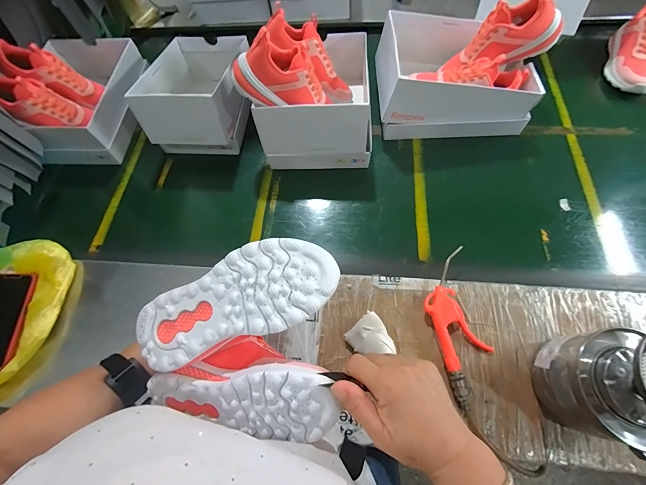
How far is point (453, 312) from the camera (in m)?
0.503
